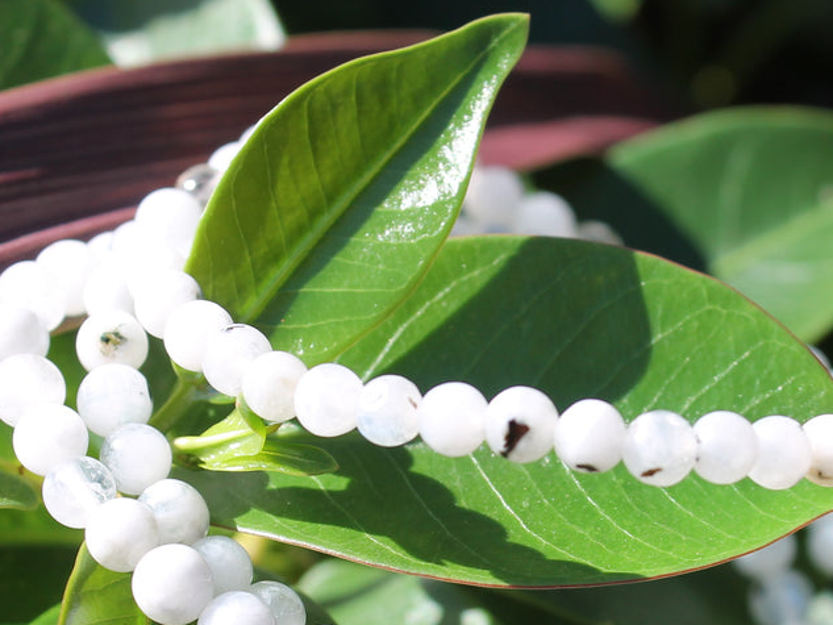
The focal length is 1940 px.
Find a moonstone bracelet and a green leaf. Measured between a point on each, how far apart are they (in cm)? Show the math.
Moonstone bracelet: at (465, 424), depth ≈ 15.2 cm
Green leaf: at (569, 363), depth ≈ 16.7 cm
Offset in the image plane ≈ 1.1 cm
Depth offset = 16.7 − 15.2 = 1.5 cm
Distance = √(offset in the image plane² + depth offset²) = √(1.1² + 1.5²) = 1.9 cm
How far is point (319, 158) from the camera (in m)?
0.155
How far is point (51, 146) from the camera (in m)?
0.179
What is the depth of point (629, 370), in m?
0.166
